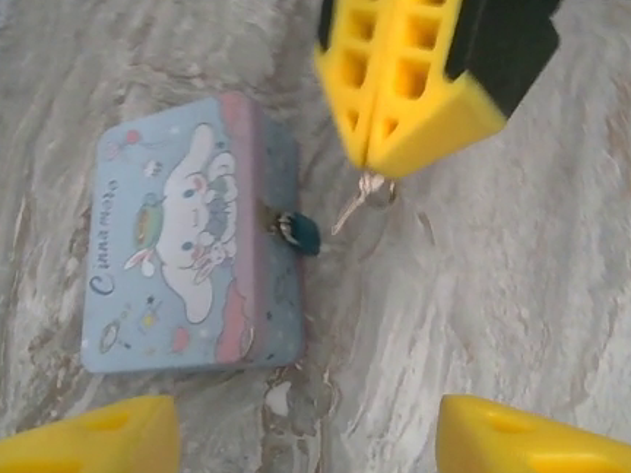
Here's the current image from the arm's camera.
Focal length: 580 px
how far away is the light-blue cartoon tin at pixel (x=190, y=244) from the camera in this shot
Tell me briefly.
The depth is 13.8 in.

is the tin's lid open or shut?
The tin's lid is shut.

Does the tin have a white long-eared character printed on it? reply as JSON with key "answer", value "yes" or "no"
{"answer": "yes"}

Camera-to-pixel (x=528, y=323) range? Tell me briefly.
13.0 in, roughly.

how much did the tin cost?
Can't tell from the photo.

